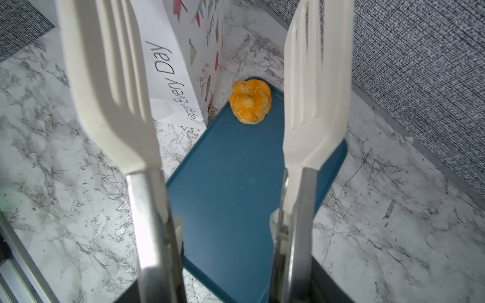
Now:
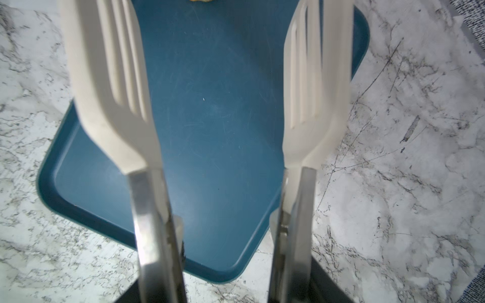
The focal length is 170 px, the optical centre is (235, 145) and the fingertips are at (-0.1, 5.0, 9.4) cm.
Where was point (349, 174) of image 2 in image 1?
[346, 238]
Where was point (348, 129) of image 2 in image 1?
[341, 203]
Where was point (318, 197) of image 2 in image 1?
[322, 254]
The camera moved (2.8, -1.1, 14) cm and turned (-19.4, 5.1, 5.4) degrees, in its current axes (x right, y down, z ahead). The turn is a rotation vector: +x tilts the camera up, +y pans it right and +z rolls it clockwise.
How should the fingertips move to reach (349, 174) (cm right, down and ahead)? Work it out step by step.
In image 1: (346, 238)
Lens distortion: small
Corrected for the turn = (346, 238) rotated by (19.4, -5.1, -5.4) degrees = (320, 162)
Disparity in x = 320 − 349 = -29 px
Pixels from centre = 320 − 235 = 85 px
Depth = (focal length × move right − pixels from centre × move ahead) / disparity = (170 × 2.8 − 85 × 14) / (-29) = (476 − 1190) / (-29) = -714 / (-29) = 24.6 cm
Right of the camera ≈ 16.7 cm
Down from the camera ≈ 3.9 cm
From the fingertips = (right, down, depth) − fingertips = (16.7, 3.9, 24.6) − (-0.1, 5.0, 9.4) = (16.8, -1.1, 15.2) cm
Between the fingers? no
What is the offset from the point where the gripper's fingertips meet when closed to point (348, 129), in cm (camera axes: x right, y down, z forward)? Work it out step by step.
In image 1: (341, 203)
Lens distortion: small
Corrected for the turn = (341, 203) rotated by (19.4, -5.1, -5.4) degrees = (319, 134)
Disparity in x = 319 − 348 = -29 px
Pixels from centre = 319 − 235 = 84 px
Depth = (focal length × move right − pixels from centre × move ahead) / disparity = (170 × 2.8 − 84 × 14) / (-29) = (476 − 1176) / (-29) = -700 / (-29) = 24.1 cm
Right of the camera ≈ 16.2 cm
Down from the camera ≈ -2.1 cm
From the fingertips = (right, down, depth) − fingertips = (16.2, -2.1, 24.1) − (-0.1, 5.0, 9.4) = (16.3, -7.1, 14.7) cm
Between the fingers? no
